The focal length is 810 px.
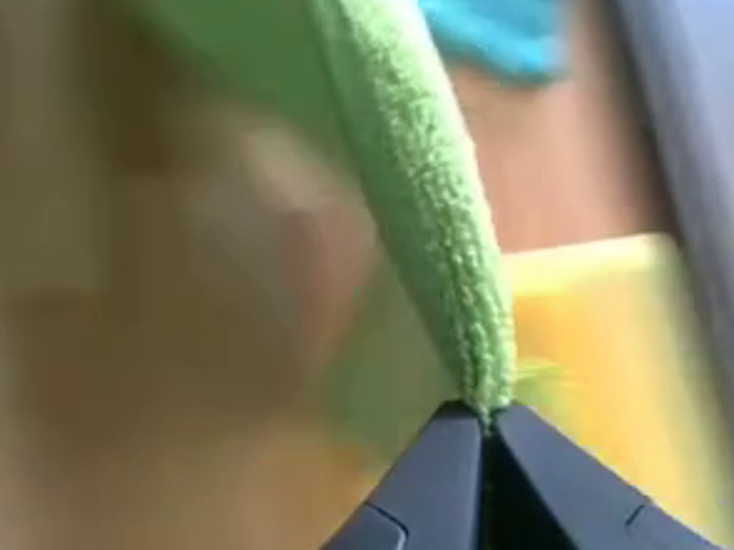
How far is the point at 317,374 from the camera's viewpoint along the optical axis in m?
0.39

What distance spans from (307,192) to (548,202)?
0.17 metres

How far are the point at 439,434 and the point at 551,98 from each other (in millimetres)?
482

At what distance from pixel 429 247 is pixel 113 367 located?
0.849ft

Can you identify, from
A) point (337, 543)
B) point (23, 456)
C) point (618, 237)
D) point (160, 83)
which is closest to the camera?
point (337, 543)

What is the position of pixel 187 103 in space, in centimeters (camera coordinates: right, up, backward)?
(-8.6, 8.3, -39.7)

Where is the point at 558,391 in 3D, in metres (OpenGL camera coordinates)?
(0.106, -0.065, -0.439)

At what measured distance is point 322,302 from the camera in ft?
1.33

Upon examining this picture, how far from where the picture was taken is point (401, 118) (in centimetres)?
12.8

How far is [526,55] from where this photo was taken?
20.81 inches

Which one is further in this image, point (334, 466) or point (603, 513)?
point (334, 466)

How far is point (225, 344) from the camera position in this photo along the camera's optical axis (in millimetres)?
374

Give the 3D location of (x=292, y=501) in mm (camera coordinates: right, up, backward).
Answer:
(-34, -104, -369)

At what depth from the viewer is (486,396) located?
10.4 centimetres

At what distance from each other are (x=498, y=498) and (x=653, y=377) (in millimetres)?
390

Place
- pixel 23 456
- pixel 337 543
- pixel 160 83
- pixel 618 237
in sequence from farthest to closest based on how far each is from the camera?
pixel 618 237 → pixel 160 83 → pixel 23 456 → pixel 337 543

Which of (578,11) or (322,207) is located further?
(578,11)

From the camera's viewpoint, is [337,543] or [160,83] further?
[160,83]

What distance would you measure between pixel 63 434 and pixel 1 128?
0.434 ft

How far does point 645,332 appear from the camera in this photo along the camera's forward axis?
0.45 metres

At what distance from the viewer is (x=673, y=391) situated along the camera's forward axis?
0.45 metres

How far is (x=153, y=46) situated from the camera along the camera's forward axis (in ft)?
1.30

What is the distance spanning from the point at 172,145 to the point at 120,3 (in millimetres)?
74
